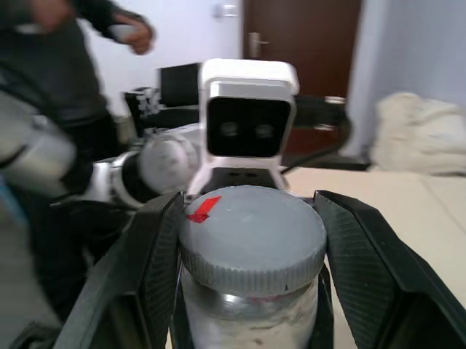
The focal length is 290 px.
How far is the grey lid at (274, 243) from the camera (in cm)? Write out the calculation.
Physical size ≈ 4.1 cm
Endpoints: (181, 232), (325, 249)
Size in the image = sqrt((325 - 181)^2 + (249 - 232)^2) = 145 px
Distance from the camera = focal length * physical size / size in the image = 290 * 4.1 / 145 = 8.2 cm
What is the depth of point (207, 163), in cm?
17.2
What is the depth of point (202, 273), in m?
0.079
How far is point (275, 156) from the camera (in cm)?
16.4
